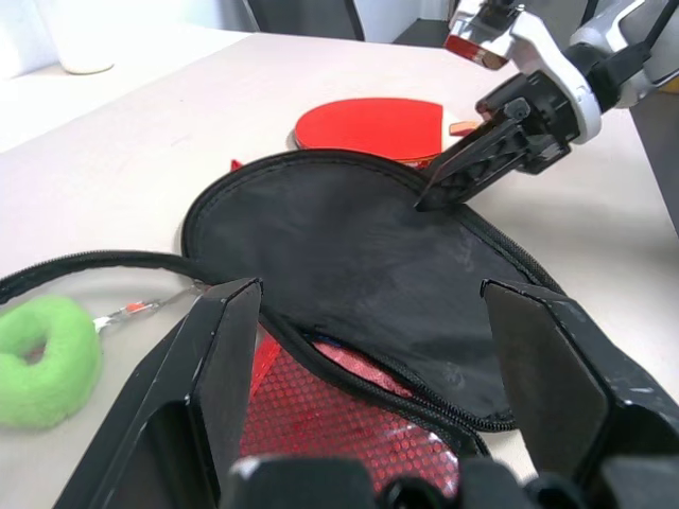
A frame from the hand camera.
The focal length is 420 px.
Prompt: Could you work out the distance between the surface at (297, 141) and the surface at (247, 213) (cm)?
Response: Roughly 13.6 centimeters.

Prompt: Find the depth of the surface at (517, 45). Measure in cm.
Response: Roughly 24.2 centimeters.

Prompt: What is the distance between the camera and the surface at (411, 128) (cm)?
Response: Roughly 42.2 centimeters.

